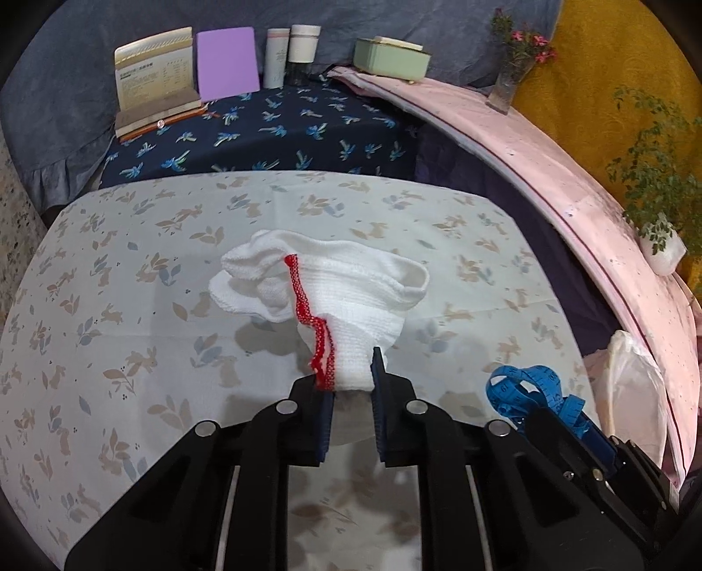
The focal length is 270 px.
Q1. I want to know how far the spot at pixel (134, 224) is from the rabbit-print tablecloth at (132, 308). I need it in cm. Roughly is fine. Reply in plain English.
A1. The vector from the spot at pixel (134, 224) to the rabbit-print tablecloth at (132, 308) has a length of 11 centimetres.

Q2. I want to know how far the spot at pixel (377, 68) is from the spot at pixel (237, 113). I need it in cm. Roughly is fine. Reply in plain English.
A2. The vector from the spot at pixel (377, 68) to the spot at pixel (237, 113) has a length of 39 centimetres.

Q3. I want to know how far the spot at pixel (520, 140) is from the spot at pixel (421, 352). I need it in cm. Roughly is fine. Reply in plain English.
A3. The vector from the spot at pixel (520, 140) to the spot at pixel (421, 352) has a length of 67 centimetres.

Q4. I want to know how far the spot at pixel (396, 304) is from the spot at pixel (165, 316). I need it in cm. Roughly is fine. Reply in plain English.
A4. The vector from the spot at pixel (396, 304) to the spot at pixel (165, 316) has a length of 17 centimetres.

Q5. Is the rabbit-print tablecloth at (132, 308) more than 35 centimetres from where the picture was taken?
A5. No.

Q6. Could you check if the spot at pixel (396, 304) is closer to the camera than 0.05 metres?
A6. No.

